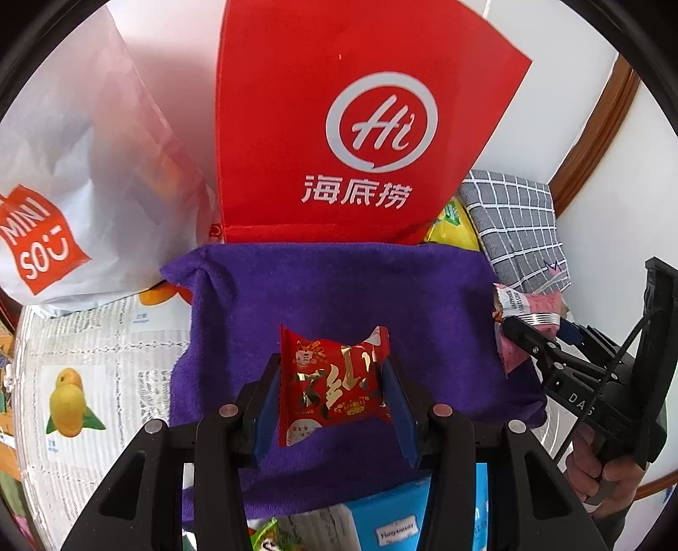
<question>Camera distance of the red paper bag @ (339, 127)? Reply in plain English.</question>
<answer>From the lens, the red paper bag @ (339, 127) is about 5.8 inches away.</answer>
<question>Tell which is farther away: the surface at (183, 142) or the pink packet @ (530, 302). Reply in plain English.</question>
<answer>Given the surface at (183, 142) and the pink packet @ (530, 302), the farther one from the lens is the surface at (183, 142).</answer>
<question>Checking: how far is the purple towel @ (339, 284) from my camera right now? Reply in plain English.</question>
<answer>Seen from the camera, the purple towel @ (339, 284) lies at a depth of 10.0 inches.</answer>
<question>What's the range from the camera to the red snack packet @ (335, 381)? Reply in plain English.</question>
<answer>The depth of the red snack packet @ (335, 381) is 4.4 inches.</answer>
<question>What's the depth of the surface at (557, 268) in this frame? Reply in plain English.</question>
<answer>The camera sees the surface at (557, 268) at a depth of 14.9 inches.</answer>
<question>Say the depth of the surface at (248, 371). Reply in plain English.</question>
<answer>Looking through the camera, the surface at (248, 371) is about 7.5 inches away.</answer>
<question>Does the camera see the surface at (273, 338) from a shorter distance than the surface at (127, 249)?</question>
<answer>No</answer>
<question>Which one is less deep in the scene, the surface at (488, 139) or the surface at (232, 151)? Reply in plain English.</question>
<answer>Comparing how far the surface at (488, 139) and the surface at (232, 151) are from the camera, the nearer is the surface at (232, 151).</answer>
